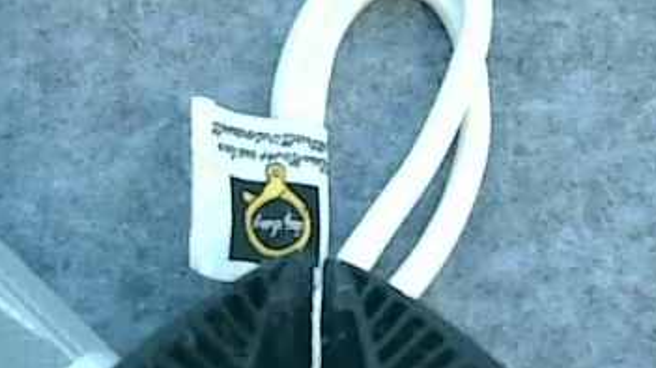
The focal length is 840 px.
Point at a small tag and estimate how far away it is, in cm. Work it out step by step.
Location: (260, 169)
Edge pixels: (194, 188), (328, 190)
Apparent size = sqrt((328 - 194)^2 + (190 - 188)^2) = 134 px
Physical size: about 2.3 cm
Distance from the camera = focal length * physical size / apparent size = 840 * 2.3 / 134 = 14.4 cm
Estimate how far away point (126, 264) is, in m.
0.15
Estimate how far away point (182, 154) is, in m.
0.16
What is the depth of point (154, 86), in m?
0.16
